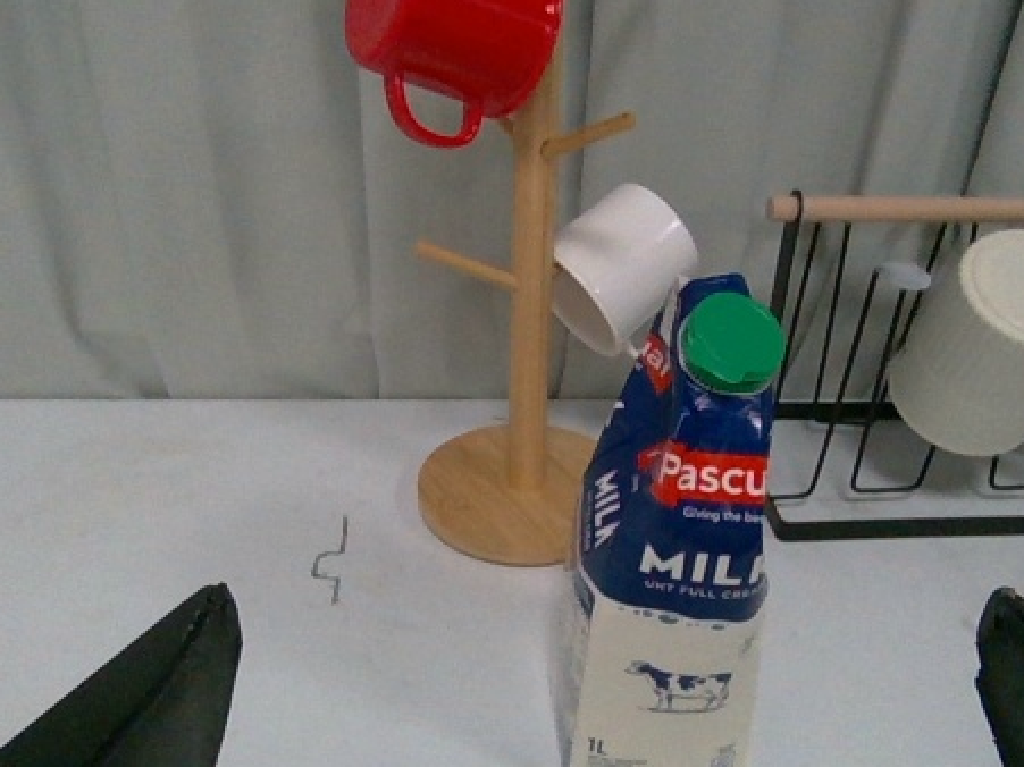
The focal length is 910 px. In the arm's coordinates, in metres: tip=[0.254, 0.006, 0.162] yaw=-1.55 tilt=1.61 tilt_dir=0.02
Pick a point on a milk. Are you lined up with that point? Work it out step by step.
Milk: pixel (673, 550)
Going straight down, the gripper lands: below the picture
Error right in the picture ≈ 0.047 m
Error up in the picture ≈ 0.153 m
Picture right, in the arm's axes = (cos(yaw), sin(yaw)) = (cos(-1.55), sin(-1.55)) = (0.021, -1.000)
Picture up, in the arm's axes = (-sin(yaw), cos(yaw)) = (1.000, 0.021)
Move = error right × picture right + error up × picture up = 0.047 × (0.021, -1.000) + 0.153 × (1.000, 0.021) = (0.154, -0.044) m
Goal = tip + move = (0.254, 0.006) + (0.154, -0.044) = (0.408, -0.038) m
Distance to move = √(0.154² + (-0.044)²) = 0.160 m
Lined up (within 0.02 m)? 0.160 ≥ 0.02, so no
